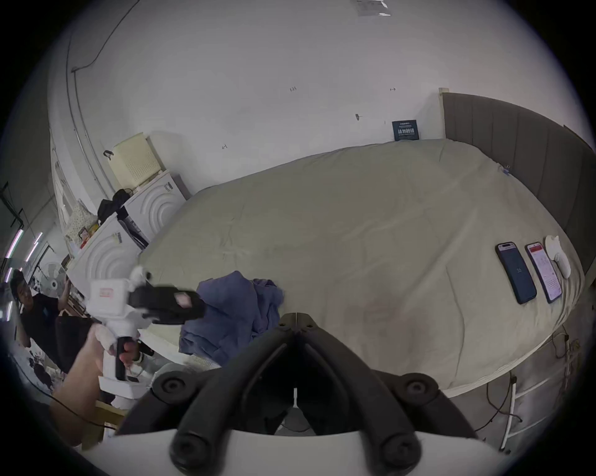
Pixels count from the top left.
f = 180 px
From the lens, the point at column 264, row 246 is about 0.48 meters away.
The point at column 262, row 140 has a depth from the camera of 1.11 meters.
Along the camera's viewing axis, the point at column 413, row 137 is 0.88 meters out.
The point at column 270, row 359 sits 0.06 meters from the camera.
